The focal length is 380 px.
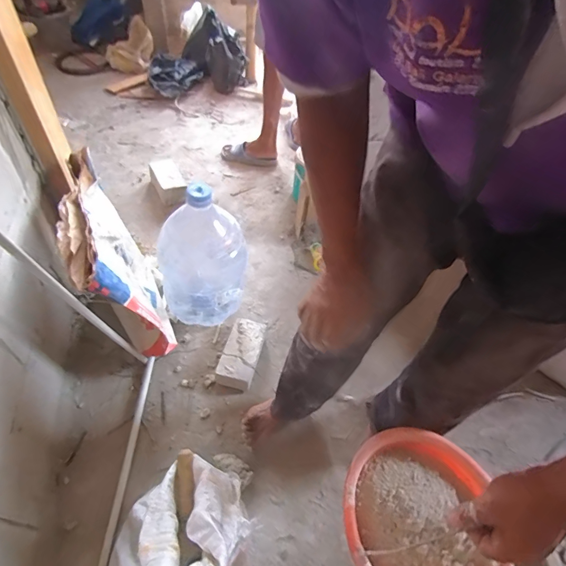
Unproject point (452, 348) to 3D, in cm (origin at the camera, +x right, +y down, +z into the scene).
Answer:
(24.3, 9.3, 55.3)

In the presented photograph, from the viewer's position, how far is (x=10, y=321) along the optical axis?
2.585 ft

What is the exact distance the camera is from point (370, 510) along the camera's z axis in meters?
0.556

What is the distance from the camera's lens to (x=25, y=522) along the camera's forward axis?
2.427ft

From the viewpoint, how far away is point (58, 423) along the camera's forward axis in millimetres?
909

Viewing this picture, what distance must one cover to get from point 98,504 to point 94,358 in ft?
1.219

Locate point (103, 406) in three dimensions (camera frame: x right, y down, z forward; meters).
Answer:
(-0.463, 0.317, 0.967)

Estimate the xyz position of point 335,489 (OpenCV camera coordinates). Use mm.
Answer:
(117, 462, 856)

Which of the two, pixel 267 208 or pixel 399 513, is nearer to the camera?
pixel 399 513

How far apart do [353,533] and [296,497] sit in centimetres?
40.6

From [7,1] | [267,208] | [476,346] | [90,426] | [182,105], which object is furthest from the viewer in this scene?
[182,105]

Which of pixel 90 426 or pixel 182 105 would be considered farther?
pixel 182 105

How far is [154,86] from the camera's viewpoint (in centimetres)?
182.5

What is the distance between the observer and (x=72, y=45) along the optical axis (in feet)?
6.752

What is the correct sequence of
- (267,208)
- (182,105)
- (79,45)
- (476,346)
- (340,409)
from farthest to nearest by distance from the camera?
(79,45) > (182,105) > (267,208) > (340,409) > (476,346)

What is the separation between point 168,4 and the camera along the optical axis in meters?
1.878

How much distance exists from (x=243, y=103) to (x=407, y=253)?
1.632 meters

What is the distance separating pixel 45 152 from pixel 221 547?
97.7cm

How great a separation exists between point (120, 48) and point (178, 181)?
38.18 inches

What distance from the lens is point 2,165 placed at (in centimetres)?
79.5

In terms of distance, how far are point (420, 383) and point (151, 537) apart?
0.506 meters

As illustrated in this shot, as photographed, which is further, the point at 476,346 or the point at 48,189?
the point at 48,189

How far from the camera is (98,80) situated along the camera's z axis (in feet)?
5.957
